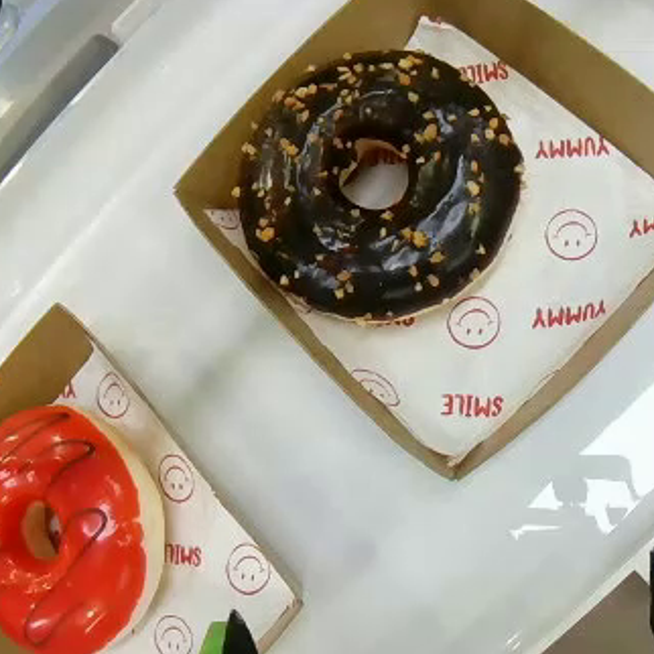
Someone directly in front of the camera, looking back at it, wants to face the white tray at column 441, row 583. Should they turn right or left? left
Say the white tray at column 441, row 583 is blown rightward. Does it drift toward the middle or the edge of the image? the edge
